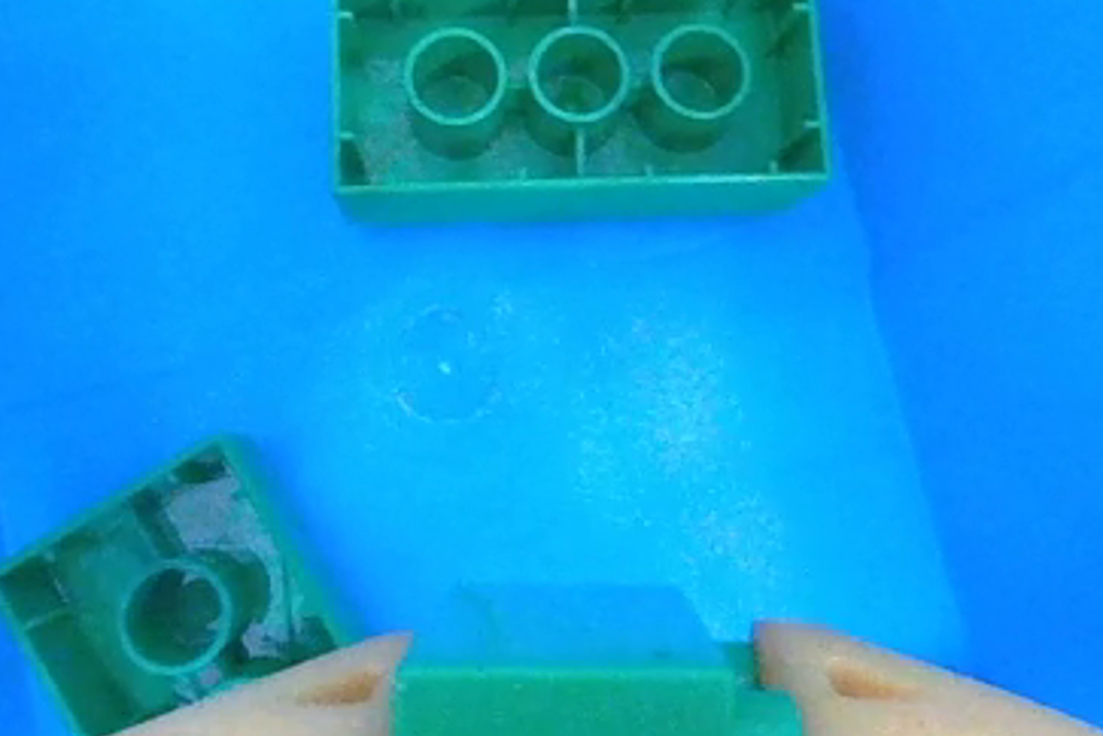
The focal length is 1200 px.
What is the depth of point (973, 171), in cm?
14.1
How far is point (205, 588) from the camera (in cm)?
15.7
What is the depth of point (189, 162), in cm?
17.0
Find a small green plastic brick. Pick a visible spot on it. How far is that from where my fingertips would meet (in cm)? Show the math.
Where the fingertips would meet: at (590, 697), depth: about 9.3 cm
Small green plastic brick: at (508, 86), depth: about 15.7 cm
Ahead = object depth - fingertip depth = 15.7 - 9.3 = 6.4 cm
Right of the fingertips: about -1.0 cm
Down from the fingertips: about -5.6 cm
Distance = sqrt(ahead^2 + right^2 + down^2) = sqrt(6.4^2 + (-1.0)^2 + (-5.6)^2) = 8.6 cm
